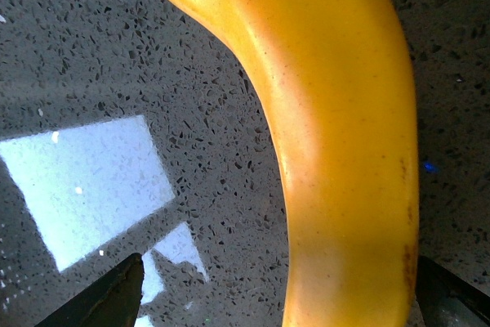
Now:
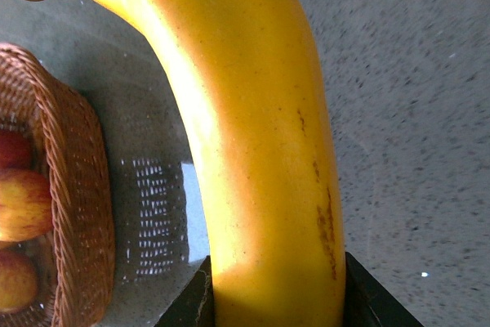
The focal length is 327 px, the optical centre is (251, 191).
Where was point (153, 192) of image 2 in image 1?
out of view
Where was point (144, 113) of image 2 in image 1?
out of view
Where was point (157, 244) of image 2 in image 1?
out of view
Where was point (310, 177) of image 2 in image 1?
moved
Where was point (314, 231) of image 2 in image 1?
moved
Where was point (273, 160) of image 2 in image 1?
moved
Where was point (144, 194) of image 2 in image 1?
out of view
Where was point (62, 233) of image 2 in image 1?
out of view
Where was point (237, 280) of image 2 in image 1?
moved
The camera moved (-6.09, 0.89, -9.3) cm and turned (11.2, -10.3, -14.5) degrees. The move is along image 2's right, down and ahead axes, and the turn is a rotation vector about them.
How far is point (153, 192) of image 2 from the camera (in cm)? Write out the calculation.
Match in image 1: out of view, so can't triangulate
Depth: about 30.3 cm
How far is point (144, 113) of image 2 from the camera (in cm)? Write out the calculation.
Match in image 1: out of view, so can't triangulate
Depth: about 30.9 cm
